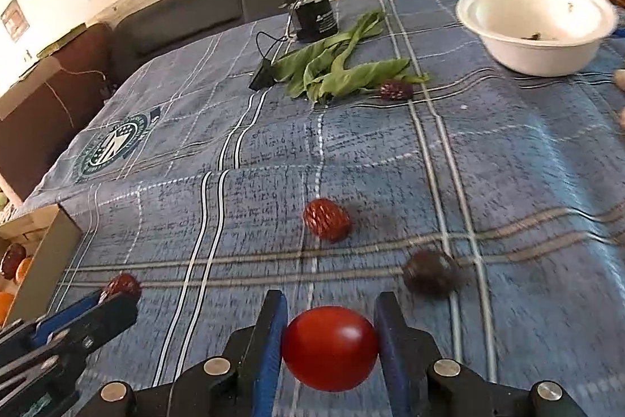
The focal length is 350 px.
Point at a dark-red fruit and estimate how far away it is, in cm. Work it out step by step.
Location: (324, 216)
Edges: (306, 206), (348, 233)
Apparent span = √((348 - 306)² + (233 - 206)²) = 50 px
True span ≈ 2.9 cm
Distance from the camera = focal length · true span / apparent span = 350 · 2.9 / 50 = 20.3 cm
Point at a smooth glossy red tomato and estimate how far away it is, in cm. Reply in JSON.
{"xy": [327, 344], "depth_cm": 9.8}
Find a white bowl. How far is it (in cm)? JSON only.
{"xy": [569, 15], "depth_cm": 23.5}
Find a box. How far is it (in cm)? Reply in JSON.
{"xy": [51, 237], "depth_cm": 24.1}
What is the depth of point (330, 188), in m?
0.215
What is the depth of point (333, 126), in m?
0.260
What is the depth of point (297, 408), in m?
0.136
